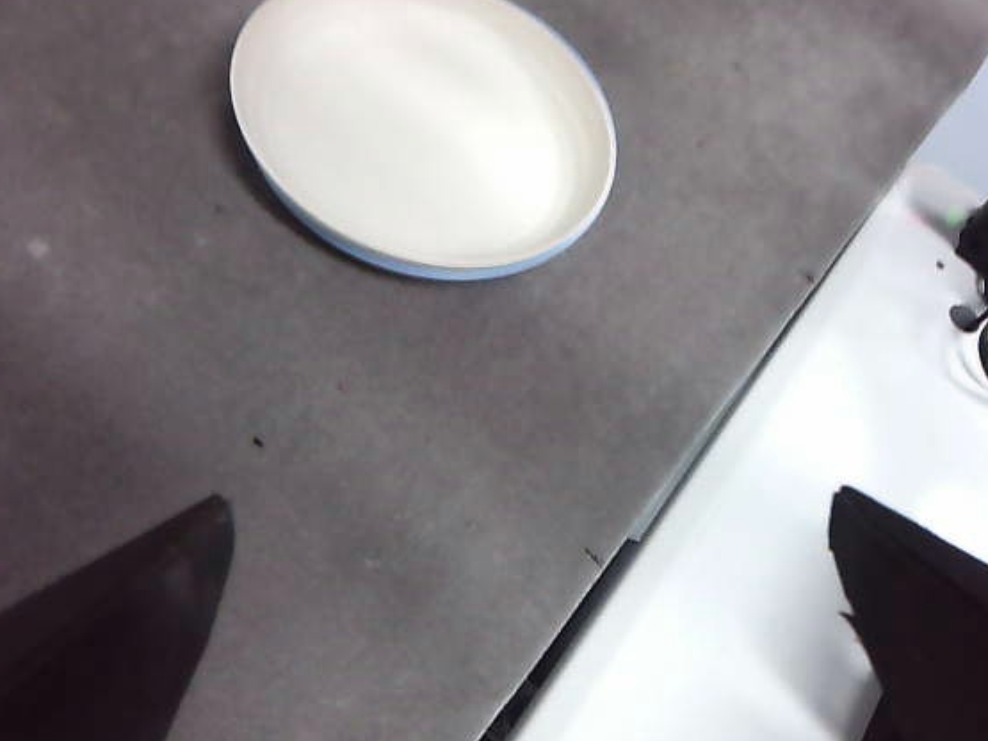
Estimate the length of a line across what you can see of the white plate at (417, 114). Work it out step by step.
Real span ≈ 20.4 cm
Edges: (241, 32), (599, 212)
Span in the image = √((599 - 241)² + (212 - 32)²) = 401 px
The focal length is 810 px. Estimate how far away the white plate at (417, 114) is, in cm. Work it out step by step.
Depth = focal length · real span / span in the image = 810 · 20.4 / 401 = 41.2 cm
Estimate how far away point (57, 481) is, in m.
0.329
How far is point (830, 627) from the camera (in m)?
0.382
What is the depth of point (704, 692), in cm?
35.5
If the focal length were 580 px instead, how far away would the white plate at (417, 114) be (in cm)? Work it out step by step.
Depth = focal length · real span / span in the image = 580 · 20.4 / 401 = 29.5 cm
